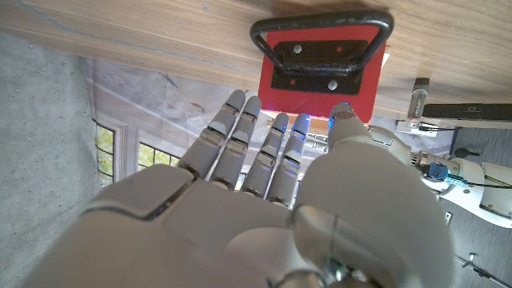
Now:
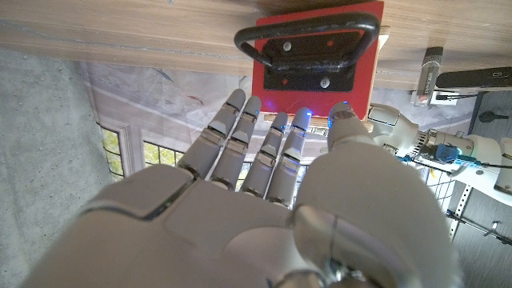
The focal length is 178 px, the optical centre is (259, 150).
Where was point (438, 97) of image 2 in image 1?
[420, 128]
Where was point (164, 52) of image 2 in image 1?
[177, 57]
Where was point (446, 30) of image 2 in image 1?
[433, 63]
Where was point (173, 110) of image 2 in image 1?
[174, 115]
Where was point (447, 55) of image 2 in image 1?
[432, 87]
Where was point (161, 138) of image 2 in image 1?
[158, 141]
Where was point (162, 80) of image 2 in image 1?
[167, 85]
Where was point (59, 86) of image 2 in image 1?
[60, 78]
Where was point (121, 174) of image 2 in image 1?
[110, 175]
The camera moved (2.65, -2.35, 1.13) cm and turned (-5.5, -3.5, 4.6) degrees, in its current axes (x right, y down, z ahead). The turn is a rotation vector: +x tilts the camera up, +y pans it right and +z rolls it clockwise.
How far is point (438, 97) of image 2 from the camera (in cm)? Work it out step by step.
Same point in image 1: (420, 128)
Lens distortion: small
Without the rotation = (420, 128) rotated by (5.5, 3.5, -4.6) degrees = (441, 94)
Parallax in x = 441 − 438 = 3 px, too small to triangulate
Estimated depth ≈ 68.0 cm
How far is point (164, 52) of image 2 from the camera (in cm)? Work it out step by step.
Same point in image 1: (177, 57)
Lens distortion: small, but non-square pixels can throw off triangulation
Estimated depth ≈ 37.2 cm
